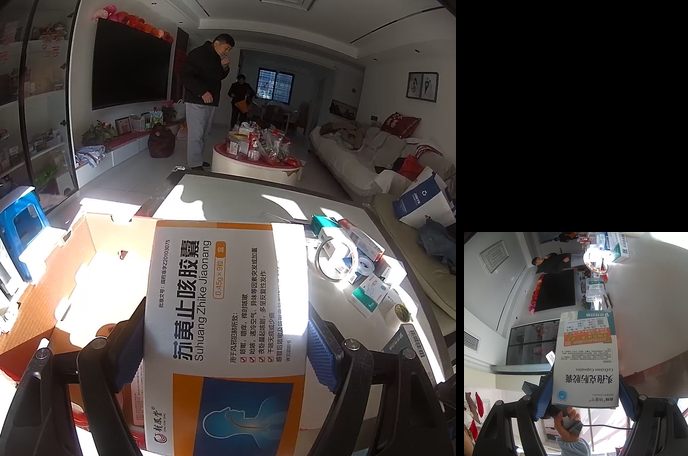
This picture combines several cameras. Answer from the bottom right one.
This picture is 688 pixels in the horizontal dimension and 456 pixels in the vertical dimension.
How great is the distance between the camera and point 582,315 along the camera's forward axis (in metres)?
0.131

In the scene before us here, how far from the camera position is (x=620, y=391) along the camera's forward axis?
3.42 inches

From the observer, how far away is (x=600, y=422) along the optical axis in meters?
1.222

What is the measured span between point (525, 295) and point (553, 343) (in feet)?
6.709

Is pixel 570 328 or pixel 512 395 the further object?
pixel 512 395

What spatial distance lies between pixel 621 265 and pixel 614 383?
0.742ft

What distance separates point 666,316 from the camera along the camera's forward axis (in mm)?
85

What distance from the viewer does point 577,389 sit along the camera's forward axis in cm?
9.7

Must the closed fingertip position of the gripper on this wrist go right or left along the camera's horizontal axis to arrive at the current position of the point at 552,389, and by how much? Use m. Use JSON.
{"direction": "left", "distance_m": 0.037}

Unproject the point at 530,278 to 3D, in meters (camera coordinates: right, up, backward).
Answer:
(-1.676, 2.331, -3.009)

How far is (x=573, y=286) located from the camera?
2642mm

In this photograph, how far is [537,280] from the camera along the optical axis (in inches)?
119.55

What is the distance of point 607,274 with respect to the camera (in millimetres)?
267

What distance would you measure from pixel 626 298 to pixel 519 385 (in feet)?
5.572

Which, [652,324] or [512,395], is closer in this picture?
[652,324]

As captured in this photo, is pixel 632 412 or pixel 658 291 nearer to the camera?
pixel 632 412

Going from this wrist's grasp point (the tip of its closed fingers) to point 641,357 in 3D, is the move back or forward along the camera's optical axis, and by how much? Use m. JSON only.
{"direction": "forward", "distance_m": 0.028}

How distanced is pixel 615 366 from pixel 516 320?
9.242 ft

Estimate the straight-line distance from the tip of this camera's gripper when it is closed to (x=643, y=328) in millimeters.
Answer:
116

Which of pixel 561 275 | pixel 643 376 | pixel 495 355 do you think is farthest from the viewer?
pixel 561 275

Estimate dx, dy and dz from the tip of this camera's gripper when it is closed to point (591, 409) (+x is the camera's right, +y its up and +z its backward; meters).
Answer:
(0.196, -0.913, -1.177)

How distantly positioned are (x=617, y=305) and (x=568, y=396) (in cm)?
23.7

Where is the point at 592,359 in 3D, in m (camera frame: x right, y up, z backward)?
(0.017, -0.016, -0.107)

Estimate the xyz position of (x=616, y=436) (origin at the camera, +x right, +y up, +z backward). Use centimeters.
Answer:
(62.8, -152.0, -114.4)

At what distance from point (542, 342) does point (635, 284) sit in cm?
196.4

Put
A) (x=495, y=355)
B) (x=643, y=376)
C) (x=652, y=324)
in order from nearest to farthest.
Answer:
(x=652, y=324) < (x=643, y=376) < (x=495, y=355)

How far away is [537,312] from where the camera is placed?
2442 millimetres
